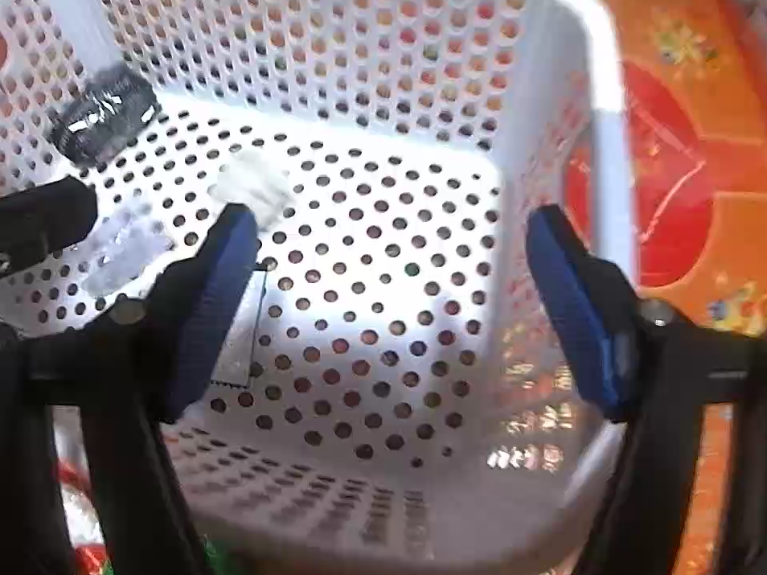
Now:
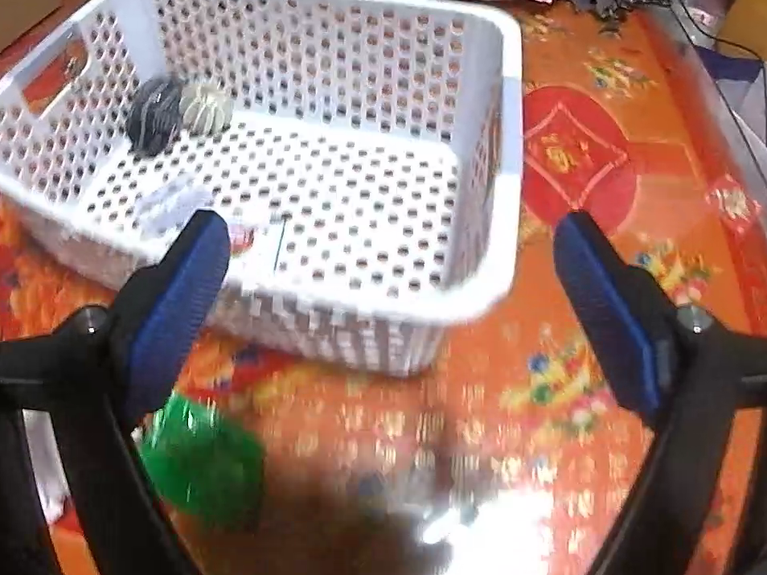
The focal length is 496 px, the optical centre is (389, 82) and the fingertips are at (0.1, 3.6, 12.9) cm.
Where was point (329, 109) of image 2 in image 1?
[325, 104]
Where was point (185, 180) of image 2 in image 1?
[141, 205]
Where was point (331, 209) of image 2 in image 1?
[329, 253]
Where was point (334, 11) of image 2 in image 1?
out of view
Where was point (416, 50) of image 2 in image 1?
[448, 34]
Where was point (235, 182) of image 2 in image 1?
[202, 208]
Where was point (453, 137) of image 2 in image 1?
[494, 148]
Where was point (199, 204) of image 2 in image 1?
[159, 241]
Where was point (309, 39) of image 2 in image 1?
[295, 13]
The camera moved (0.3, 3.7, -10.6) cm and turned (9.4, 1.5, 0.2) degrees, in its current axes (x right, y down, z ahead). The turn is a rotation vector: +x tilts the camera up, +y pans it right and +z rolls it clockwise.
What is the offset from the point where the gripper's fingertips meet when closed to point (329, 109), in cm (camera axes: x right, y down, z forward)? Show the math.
Same point in image 1: (325, 104)
Lens distortion: small
Without the rotation = (325, 104) rotated by (-9.4, -1.5, -0.2) degrees = (310, 187)
Disparity in y = 187 - 109 = 78 px
Pixels from centre = 187 - 82 = 105 px
Depth = (focal length * move down - pixels from centre * move ahead) / disparity = (496 * 3.7 - 105 * (-10.6)) / 78 = (1835.2 - (-1113)) / 78 = 2948.2 / 78 = 37.8 cm
Right of the camera = (x - centre x) * depth / focal length = (329 - 389) * 37.8 / 496 = -4.6 cm
Down from the camera = (y - centre y) * depth / focal length = (109 - 82) * 37.8 / 496 = 2.1 cm
Offset = (right, down, depth) - fingertips = (-4.6, 2.1, 37.8) - (0.1, 3.6, 12.9) = (-4.7, -1.5, 24.9) cm
Between the fingers? no
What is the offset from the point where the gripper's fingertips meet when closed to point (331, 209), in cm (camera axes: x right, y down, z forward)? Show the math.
Same point in image 1: (329, 253)
Lens distortion: small
Without the rotation = (329, 253) rotated by (-9.4, -1.5, -0.2) degrees = (312, 352)
Disparity in y = 352 - 209 = 143 px
Pixels from centre = 352 - 82 = 270 px
Depth = (focal length * move down - pixels from centre * move ahead) / disparity = (496 * 3.7 - 270 * (-10.6)) / 143 = (1835.2 - (-2862)) / 143 = 4697.2 / 143 = 32.8 cm
Right of the camera: about -4.0 cm
Down from the camera: about 8.7 cm
Offset = (right, down, depth) - fingertips = (-4.0, 8.7, 32.8) - (0.1, 3.6, 12.9) = (-4.1, 5.1, 19.9) cm
Between the fingers? no
